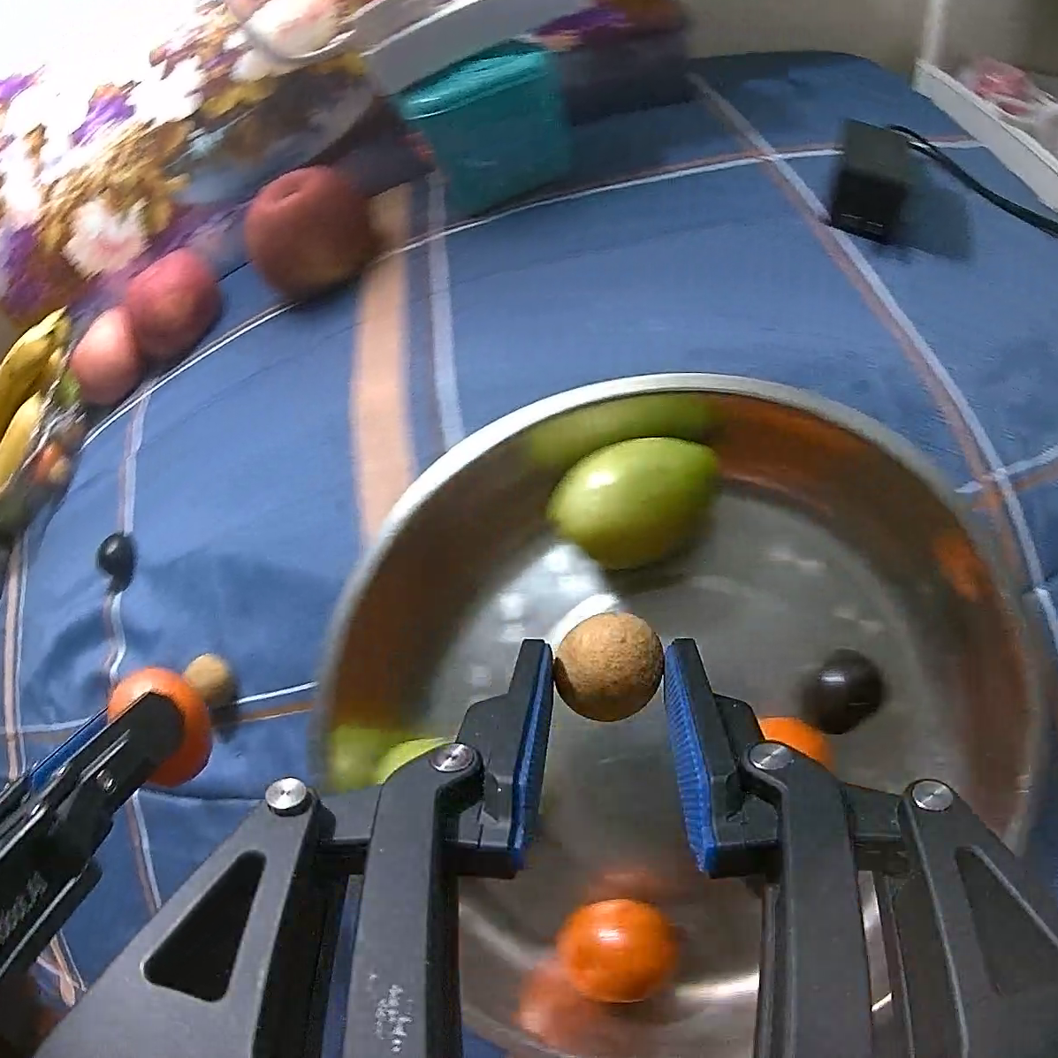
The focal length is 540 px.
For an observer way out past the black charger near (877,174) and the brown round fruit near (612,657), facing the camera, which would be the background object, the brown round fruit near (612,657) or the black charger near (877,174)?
the brown round fruit
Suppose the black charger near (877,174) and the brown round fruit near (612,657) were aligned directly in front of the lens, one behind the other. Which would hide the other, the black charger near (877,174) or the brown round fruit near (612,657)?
the brown round fruit
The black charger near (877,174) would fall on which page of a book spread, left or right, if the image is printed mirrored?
left
